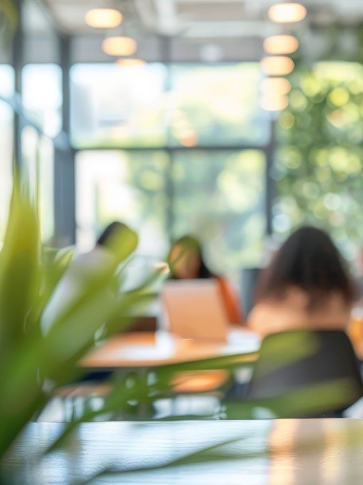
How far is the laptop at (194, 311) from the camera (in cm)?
392.4
